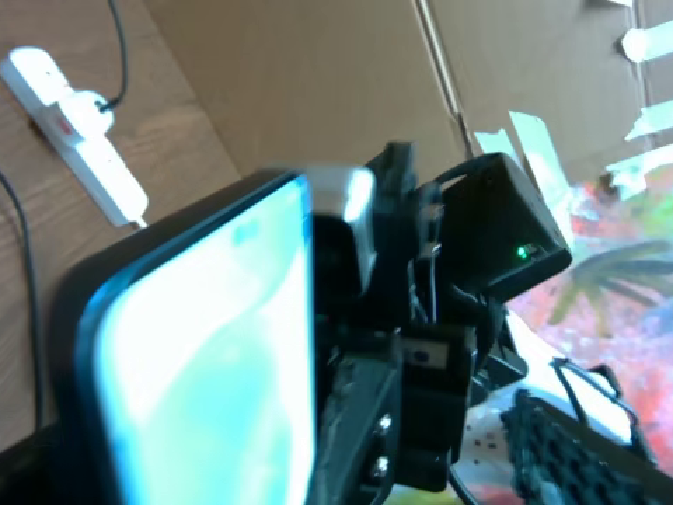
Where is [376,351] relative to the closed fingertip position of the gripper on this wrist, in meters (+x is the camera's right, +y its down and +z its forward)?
(0.017, 0.002, 0.070)

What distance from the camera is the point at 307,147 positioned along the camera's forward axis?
903 mm

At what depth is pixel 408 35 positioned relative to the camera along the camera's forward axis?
0.789m

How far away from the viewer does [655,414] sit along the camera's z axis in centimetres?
121.2

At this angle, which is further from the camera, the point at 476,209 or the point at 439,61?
the point at 439,61

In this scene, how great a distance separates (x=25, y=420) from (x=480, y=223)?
39.5 centimetres

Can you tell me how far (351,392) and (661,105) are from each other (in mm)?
937

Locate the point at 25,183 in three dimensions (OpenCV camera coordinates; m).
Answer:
(-0.310, -0.069, 0.447)

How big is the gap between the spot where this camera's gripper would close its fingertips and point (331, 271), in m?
0.065

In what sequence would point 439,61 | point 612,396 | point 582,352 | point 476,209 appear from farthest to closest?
point 582,352 → point 439,61 → point 612,396 → point 476,209

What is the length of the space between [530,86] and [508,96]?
40 mm

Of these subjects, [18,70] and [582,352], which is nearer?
[18,70]

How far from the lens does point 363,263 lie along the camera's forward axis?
150mm

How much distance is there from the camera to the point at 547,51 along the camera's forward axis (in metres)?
0.786

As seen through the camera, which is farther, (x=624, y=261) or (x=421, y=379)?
(x=624, y=261)

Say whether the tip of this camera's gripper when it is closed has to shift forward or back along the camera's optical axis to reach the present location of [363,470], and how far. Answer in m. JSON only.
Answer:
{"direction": "forward", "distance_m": 0.053}

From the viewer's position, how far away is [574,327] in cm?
108.4

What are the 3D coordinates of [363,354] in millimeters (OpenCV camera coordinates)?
(10, 37, 165)

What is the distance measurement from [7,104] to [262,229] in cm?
51.6

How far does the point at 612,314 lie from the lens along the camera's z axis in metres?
1.058

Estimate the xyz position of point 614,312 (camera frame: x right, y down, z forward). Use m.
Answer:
(0.645, 0.138, 1.055)

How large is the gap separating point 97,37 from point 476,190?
643 mm

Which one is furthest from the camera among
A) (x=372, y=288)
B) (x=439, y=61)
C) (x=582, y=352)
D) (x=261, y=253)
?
(x=582, y=352)

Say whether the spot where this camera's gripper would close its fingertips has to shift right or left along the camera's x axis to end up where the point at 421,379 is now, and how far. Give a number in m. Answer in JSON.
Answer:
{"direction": "right", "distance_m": 0.036}

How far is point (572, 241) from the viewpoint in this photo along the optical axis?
3.176ft

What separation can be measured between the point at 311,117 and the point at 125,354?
86.4 cm

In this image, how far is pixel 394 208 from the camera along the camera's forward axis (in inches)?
5.74
